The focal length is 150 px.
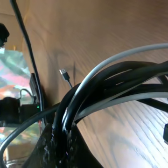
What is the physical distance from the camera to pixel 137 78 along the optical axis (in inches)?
3.19

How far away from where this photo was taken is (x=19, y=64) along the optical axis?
965 mm

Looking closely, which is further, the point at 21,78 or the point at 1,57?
the point at 21,78

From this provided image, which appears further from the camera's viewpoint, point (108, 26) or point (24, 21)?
point (24, 21)

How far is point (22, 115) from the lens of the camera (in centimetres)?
44.4

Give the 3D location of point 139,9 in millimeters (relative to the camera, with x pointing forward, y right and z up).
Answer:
(225, 76, 104)

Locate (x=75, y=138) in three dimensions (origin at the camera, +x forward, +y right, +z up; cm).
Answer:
(7.2, -0.4, -2.6)

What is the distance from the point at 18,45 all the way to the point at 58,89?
1.966 feet

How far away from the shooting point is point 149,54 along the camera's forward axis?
21.3 cm

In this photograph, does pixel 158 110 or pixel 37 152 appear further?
pixel 158 110

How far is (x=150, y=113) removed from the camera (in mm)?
210

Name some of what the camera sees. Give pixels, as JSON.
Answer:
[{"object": "cables", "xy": [130, 76]}]

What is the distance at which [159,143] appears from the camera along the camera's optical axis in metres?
0.200

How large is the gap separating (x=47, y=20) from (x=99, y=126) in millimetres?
415

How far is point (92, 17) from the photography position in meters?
0.312

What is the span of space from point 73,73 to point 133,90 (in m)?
0.294

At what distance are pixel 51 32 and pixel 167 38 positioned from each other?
1.268 ft

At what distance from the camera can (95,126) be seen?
0.989 ft
